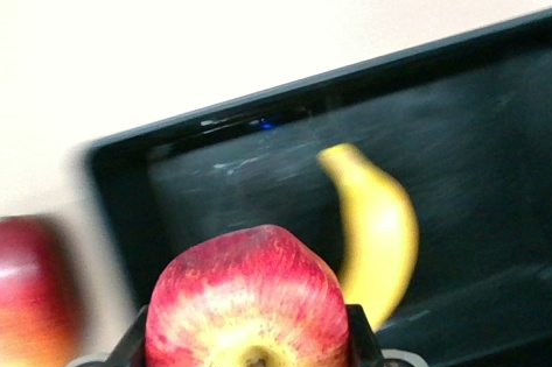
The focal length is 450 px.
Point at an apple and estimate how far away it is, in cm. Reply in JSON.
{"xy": [246, 341], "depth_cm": 12.6}
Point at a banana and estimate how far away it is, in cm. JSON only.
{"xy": [378, 216], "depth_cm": 29.3}
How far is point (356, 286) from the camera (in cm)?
29.3
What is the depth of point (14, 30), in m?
0.304
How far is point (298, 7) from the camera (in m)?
0.307
